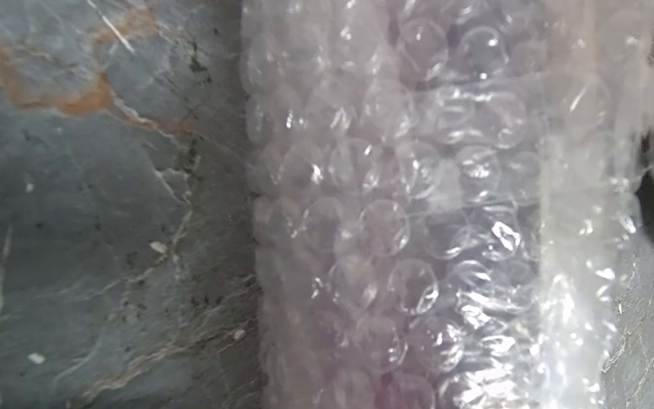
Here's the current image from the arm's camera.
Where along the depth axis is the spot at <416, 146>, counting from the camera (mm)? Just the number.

78

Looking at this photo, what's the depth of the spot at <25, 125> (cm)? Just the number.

9.5

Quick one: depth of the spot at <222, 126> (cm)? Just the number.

11.3

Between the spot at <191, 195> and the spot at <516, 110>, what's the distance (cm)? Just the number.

7.0

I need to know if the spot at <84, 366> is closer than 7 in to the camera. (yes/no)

yes

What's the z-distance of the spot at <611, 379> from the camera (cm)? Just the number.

22.2

